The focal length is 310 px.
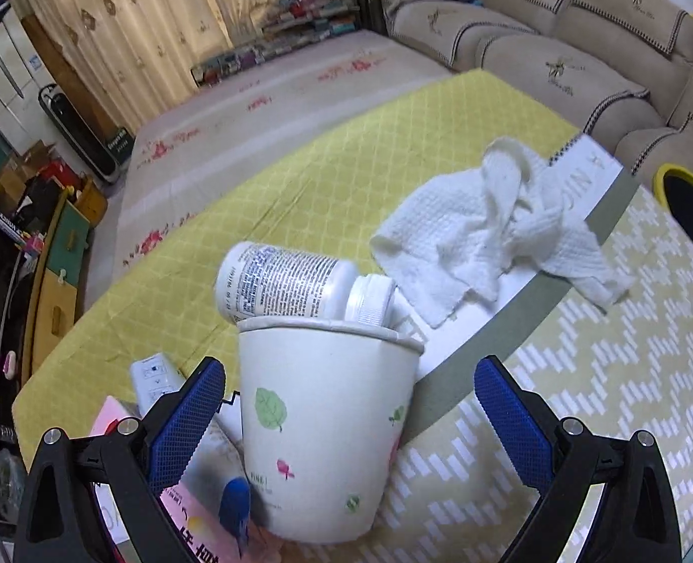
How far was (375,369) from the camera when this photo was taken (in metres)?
0.100

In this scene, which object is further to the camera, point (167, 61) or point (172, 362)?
point (167, 61)

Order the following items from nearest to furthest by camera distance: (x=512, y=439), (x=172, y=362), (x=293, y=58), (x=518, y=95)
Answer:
(x=512, y=439) → (x=172, y=362) → (x=518, y=95) → (x=293, y=58)

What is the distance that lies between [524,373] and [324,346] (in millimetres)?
113

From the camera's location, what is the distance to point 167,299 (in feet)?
0.575

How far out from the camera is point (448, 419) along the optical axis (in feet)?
0.450

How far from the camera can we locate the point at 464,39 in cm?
100.2

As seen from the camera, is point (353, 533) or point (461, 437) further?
point (461, 437)

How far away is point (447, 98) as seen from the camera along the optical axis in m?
0.217

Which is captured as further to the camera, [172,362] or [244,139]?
[244,139]

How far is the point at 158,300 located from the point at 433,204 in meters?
0.183

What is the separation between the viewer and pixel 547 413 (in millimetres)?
70

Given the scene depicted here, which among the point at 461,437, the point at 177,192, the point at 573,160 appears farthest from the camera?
the point at 177,192

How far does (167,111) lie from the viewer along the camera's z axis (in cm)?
175.6

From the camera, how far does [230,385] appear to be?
155 mm

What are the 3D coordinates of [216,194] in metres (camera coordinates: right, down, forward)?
(-0.492, -0.328, 1.066)

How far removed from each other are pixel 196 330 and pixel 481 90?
0.298 meters

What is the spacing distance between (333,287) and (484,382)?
0.232ft

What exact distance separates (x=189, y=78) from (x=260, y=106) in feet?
3.874

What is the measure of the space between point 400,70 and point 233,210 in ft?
5.123

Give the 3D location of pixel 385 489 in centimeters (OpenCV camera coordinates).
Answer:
(1.9, 10.2, 12.6)

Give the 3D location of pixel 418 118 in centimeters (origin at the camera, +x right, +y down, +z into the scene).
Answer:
(5.5, -12.4, 20.9)

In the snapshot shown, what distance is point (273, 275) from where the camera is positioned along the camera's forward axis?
5.22 inches
